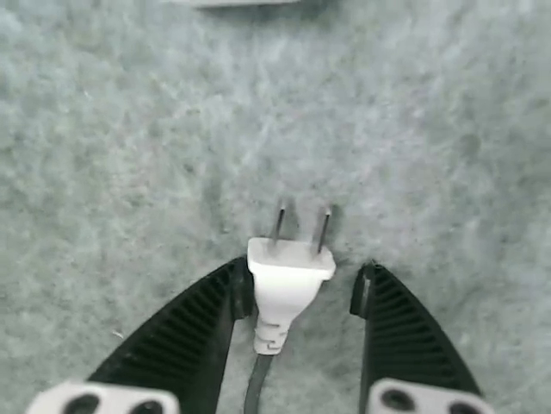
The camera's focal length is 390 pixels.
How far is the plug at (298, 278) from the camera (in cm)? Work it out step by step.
True span ~ 2.2 cm
Opposite edges: (254, 282), (332, 275)
Span in pixels = sqrt((332 - 254)**2 + (282 - 275)**2) = 78 px
Distance = focal length * true span / span in pixels = 390 * 2.2 / 78 = 11.0 cm
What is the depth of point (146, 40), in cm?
9.3
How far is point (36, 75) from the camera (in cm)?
9.6
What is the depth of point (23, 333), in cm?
13.3
